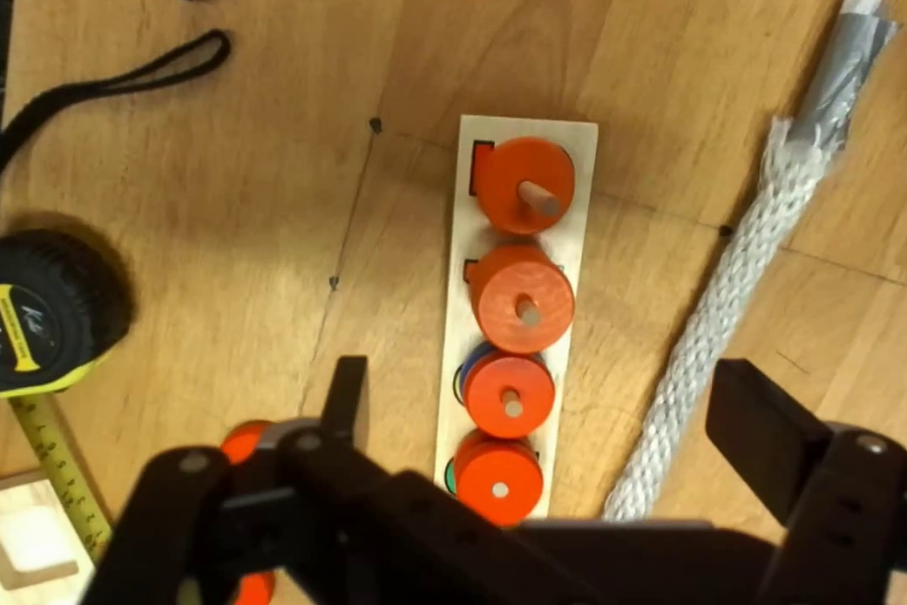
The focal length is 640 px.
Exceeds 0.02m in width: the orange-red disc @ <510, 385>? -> yep
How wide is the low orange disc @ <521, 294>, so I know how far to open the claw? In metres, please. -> about 0.036m
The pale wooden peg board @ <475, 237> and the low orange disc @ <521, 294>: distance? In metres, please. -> about 0.041m
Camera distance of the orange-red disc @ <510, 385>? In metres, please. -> about 0.251m
